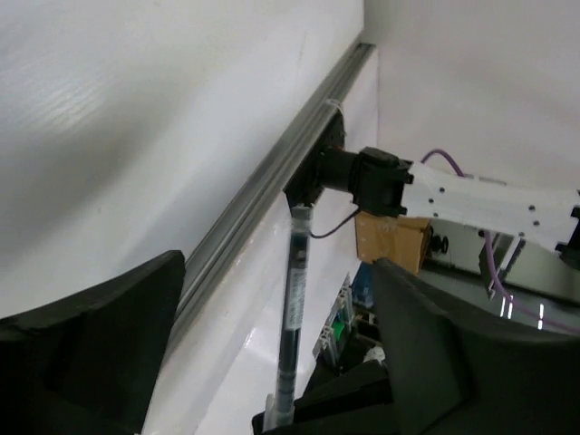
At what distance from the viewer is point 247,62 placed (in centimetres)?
35.2

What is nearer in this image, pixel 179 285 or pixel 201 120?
pixel 179 285

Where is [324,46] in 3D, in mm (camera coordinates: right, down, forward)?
(49, -244, 497)

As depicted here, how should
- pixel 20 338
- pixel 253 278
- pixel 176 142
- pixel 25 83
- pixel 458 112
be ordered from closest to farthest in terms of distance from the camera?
pixel 20 338 → pixel 25 83 → pixel 176 142 → pixel 253 278 → pixel 458 112

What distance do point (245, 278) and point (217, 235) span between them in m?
0.092

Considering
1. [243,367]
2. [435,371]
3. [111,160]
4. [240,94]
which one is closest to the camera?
[435,371]

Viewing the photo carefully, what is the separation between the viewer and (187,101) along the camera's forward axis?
29.4 centimetres

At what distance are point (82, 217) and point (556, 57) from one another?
0.692 metres

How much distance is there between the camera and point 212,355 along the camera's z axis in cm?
42.8

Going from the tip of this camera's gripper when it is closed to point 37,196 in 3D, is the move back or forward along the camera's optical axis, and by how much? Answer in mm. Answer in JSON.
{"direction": "forward", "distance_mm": 58}

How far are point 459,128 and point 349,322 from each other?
0.592 meters

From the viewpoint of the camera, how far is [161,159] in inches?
11.25

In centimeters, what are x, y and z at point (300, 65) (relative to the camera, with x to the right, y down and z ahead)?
(1.3, -19.6, 44.8)

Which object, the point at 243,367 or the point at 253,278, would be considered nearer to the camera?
the point at 253,278

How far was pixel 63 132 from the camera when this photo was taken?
211mm

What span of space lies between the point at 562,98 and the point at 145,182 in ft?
2.206

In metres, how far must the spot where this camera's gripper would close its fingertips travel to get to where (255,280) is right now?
0.337

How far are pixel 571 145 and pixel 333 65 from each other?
0.461 metres

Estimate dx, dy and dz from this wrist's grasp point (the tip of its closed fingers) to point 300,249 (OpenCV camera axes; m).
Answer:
(0.011, -0.003, 0.019)

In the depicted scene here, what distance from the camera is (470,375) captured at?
6.7 centimetres

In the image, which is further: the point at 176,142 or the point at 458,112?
the point at 458,112

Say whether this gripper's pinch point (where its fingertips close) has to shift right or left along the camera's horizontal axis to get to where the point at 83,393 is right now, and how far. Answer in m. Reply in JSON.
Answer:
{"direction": "left", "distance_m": 0.041}

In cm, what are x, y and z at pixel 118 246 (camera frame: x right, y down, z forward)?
(-13.0, 1.9, 26.9)

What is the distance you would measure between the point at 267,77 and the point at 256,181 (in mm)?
118

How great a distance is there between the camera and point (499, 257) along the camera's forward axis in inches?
29.06

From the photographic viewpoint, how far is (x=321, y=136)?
53.9 cm

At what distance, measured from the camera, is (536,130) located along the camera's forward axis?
25.46 inches
